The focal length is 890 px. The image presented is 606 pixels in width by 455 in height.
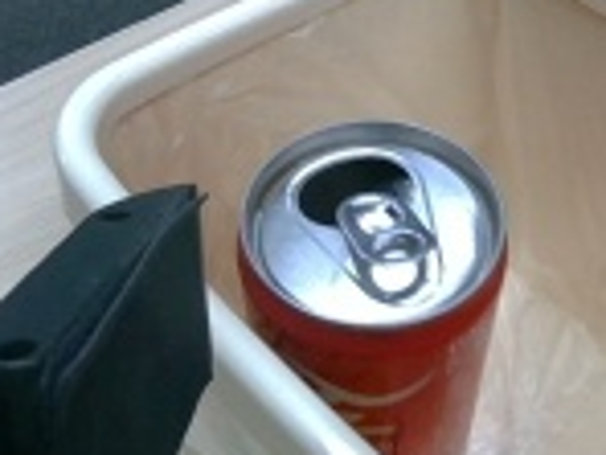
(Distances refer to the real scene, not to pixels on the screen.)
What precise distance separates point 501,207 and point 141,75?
91mm

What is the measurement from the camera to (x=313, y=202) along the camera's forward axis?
187 millimetres

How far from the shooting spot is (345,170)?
19.2cm

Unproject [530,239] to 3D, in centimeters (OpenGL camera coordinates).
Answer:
(8.6, -0.5, -32.8)

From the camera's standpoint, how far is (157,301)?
0.087m

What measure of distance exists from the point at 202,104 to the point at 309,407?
0.103 meters

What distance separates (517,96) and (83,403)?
242 millimetres

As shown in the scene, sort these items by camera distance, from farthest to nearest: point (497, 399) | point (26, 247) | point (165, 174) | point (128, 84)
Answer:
point (26, 247), point (497, 399), point (165, 174), point (128, 84)

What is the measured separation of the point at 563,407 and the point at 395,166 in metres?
0.160

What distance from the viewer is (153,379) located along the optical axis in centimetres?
8.7

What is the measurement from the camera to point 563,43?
0.262m

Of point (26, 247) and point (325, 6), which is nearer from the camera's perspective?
point (325, 6)

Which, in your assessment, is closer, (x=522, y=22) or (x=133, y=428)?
(x=133, y=428)

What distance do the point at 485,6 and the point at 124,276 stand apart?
0.714 feet

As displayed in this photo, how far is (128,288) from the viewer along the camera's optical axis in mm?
81

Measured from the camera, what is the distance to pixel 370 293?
0.564ft

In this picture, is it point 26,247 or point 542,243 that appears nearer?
point 542,243

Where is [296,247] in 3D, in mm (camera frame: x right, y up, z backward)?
(0, -4, -180)

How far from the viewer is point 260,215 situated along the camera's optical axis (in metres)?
0.186

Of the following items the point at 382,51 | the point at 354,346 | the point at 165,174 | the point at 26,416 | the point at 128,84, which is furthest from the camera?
the point at 382,51

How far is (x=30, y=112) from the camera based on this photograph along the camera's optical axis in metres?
0.426

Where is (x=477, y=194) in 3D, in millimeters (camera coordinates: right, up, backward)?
(37, 7, -186)

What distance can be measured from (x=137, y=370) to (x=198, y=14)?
407mm
